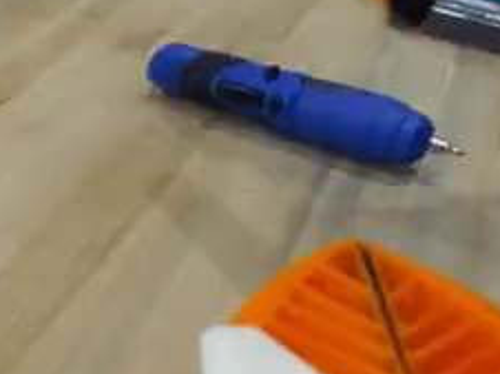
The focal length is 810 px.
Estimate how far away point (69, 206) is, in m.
0.480
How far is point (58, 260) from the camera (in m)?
0.439
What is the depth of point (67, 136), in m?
0.543
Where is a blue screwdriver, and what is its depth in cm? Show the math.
Pixel: (286, 102)
Edge pixels: (147, 70), (459, 152)
Size in pixels = sqrt((459 - 147)**2 + (152 - 70)**2) = 323 px
Physical size ~ 23.4 cm
Distance from the camera = focal length * physical size / size in pixels = 810 * 23.4 / 323 = 58.7 cm
